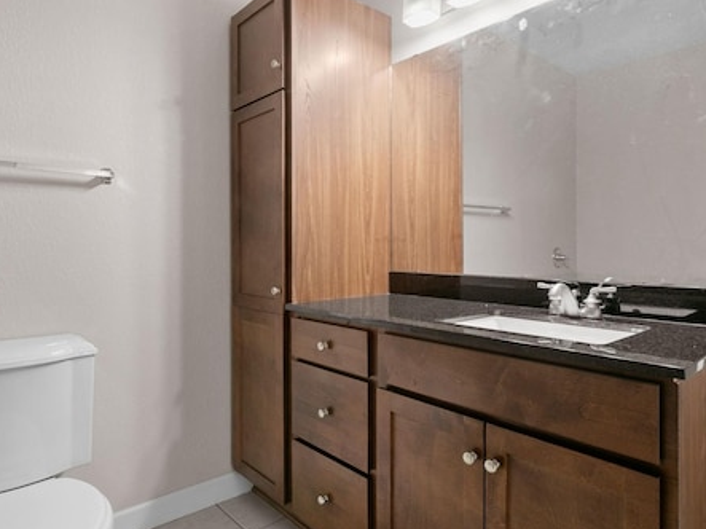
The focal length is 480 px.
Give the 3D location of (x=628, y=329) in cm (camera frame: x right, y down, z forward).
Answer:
(74, 17, 128)

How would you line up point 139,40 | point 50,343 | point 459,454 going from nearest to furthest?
point 459,454 < point 50,343 < point 139,40

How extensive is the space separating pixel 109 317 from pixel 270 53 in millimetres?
1168

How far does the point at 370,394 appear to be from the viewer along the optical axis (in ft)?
4.67

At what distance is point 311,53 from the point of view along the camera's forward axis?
182cm

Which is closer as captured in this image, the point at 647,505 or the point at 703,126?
the point at 647,505

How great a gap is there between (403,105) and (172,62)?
3.14 ft

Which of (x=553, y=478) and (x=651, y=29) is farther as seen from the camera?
(x=651, y=29)

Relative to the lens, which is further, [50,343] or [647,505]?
[50,343]

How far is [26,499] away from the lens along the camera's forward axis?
4.16ft

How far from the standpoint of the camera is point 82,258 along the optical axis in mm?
1700

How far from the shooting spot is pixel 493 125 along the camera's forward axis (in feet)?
5.90

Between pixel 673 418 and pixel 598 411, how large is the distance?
12 cm

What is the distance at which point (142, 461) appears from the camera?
72.7 inches

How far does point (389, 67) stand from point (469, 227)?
0.80 m

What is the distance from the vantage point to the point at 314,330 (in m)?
1.62

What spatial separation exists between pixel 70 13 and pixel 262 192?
0.89 metres

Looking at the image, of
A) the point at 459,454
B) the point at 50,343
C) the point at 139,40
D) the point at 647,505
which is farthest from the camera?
the point at 139,40

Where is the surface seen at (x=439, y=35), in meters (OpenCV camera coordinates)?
(0.35, -0.92, 1.93)

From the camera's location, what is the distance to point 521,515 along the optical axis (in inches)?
41.3

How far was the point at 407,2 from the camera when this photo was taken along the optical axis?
190cm

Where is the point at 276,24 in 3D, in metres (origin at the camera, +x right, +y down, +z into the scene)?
(-0.29, -0.91, 1.81)

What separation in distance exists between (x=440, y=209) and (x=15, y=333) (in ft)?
5.23
